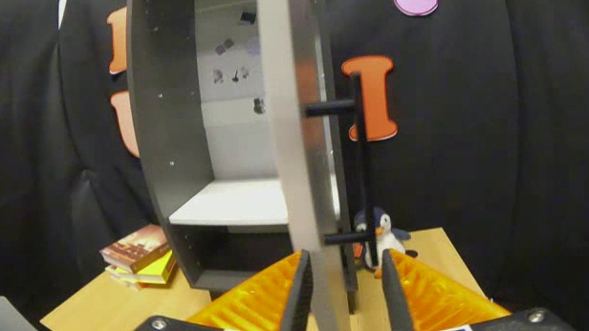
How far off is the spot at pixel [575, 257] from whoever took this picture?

66.6 cm.

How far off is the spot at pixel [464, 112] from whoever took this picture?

86.3 cm.

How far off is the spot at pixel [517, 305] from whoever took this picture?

93.3 cm.

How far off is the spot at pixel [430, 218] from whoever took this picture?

99.2 cm.

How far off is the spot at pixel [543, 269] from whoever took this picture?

80.5 cm.

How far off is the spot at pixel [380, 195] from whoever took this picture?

101.6 cm.

